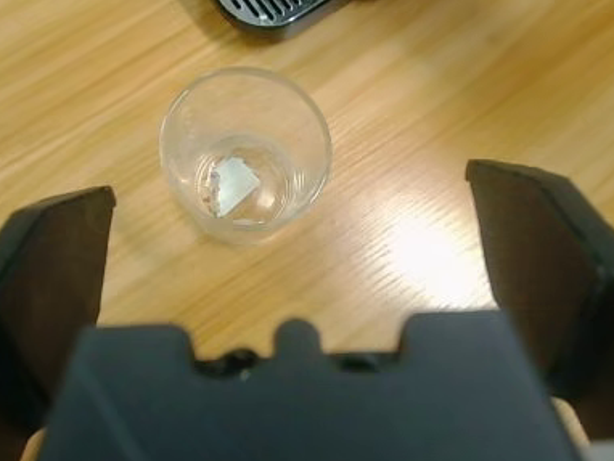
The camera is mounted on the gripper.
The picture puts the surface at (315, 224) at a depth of 0.282m.
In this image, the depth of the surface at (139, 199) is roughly 0.267m.
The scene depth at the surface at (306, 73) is 0.294m.
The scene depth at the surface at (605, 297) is 0.078m.
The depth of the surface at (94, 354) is 0.056m.
